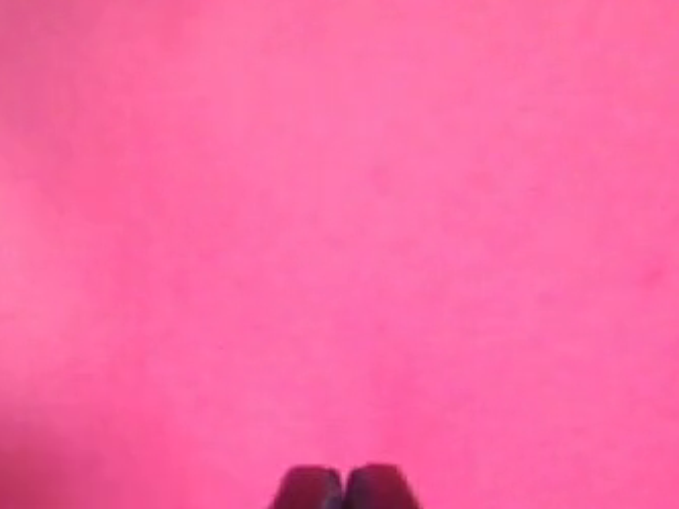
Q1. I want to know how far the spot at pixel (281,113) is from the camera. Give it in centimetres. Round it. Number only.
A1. 17

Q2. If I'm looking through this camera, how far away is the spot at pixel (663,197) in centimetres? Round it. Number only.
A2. 17

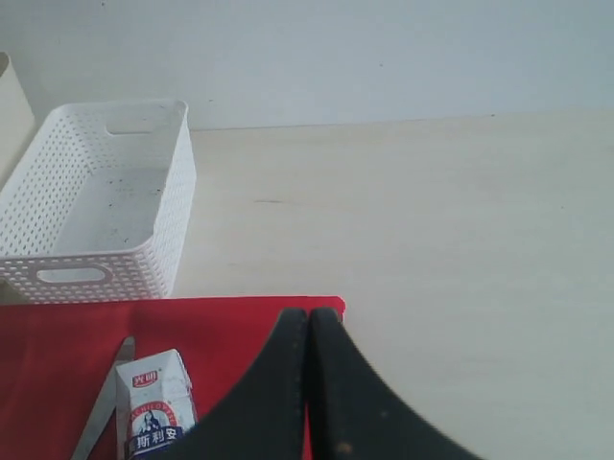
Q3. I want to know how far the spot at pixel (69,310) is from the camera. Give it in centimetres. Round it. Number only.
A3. 41

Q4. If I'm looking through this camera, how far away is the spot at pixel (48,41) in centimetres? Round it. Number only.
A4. 54

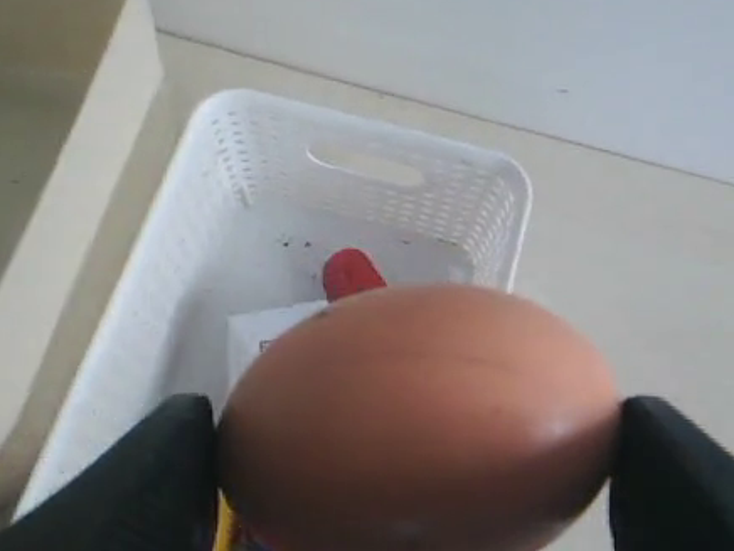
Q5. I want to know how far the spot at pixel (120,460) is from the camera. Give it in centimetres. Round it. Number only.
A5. 10

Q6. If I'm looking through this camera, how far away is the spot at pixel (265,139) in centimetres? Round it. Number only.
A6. 38

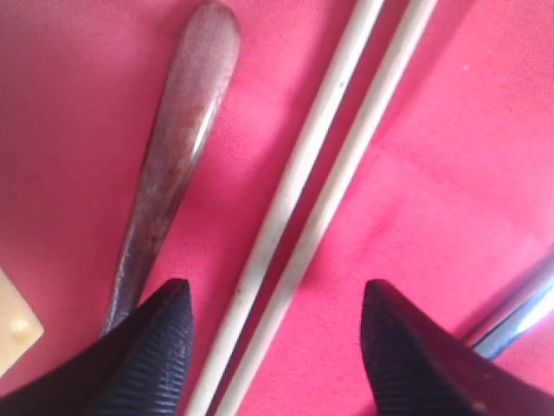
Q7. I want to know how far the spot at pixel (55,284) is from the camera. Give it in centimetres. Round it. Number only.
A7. 13

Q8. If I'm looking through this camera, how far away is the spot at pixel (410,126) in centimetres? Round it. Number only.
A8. 12

